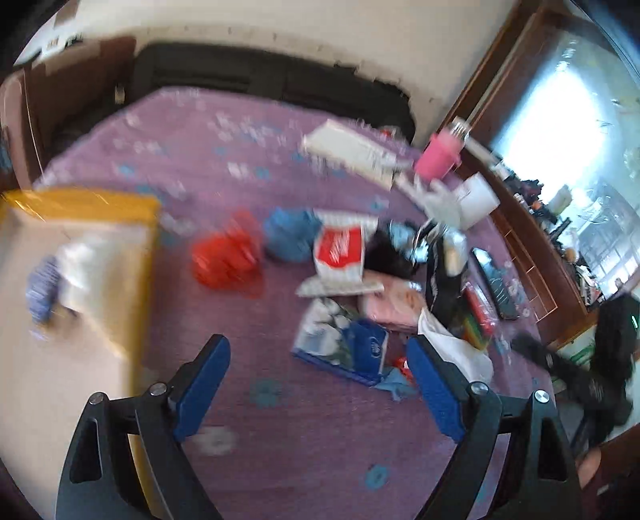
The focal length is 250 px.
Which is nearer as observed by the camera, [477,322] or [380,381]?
[380,381]

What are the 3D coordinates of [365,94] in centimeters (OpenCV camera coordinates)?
(28.6, -106.4, 120.3)

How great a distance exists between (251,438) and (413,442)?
14.1 centimetres

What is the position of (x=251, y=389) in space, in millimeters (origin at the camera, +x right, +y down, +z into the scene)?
(-48, 87, 158)

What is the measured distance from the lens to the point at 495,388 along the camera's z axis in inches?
9.42

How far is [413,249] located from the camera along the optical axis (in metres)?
0.242

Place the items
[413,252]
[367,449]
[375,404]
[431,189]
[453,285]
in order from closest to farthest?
[367,449] < [375,404] < [453,285] < [413,252] < [431,189]

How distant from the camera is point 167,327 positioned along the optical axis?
15.9 cm

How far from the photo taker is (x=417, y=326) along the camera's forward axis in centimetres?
22.2

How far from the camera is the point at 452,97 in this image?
4.340ft

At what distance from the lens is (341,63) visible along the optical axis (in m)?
1.156

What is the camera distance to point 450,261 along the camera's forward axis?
8.02 inches

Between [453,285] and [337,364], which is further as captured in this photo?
[453,285]

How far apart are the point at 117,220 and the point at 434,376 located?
0.257 metres

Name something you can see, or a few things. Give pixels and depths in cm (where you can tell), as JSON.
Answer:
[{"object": "red-and-white packet", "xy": [341, 249], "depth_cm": 22.5}, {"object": "yellow-rimmed tray", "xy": [85, 197]}, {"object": "pink cup", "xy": [439, 154], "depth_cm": 48.7}, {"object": "purple flowered tablecloth", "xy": [224, 135], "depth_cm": 35.0}, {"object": "blue printed pouch", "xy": [341, 346], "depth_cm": 17.7}, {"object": "red crumpled bag", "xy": [225, 259], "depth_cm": 17.9}]

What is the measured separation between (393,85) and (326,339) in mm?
1750

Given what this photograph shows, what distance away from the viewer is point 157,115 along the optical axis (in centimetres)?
32.6

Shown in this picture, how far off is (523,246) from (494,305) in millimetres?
736
